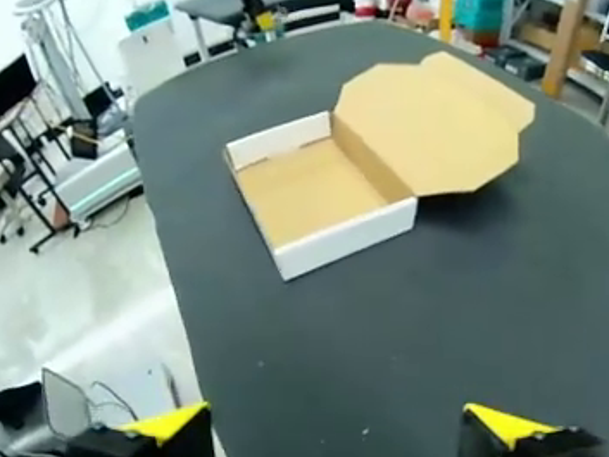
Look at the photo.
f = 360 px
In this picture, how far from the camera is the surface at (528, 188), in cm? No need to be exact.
Approximately 38 centimeters
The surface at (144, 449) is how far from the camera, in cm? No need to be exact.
Approximately 7 centimeters
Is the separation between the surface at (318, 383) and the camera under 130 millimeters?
No
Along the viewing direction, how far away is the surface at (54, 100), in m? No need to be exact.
Approximately 1.62 meters
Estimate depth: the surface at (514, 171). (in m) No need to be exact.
Approximately 0.40 meters
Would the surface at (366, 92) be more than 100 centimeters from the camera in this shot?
No
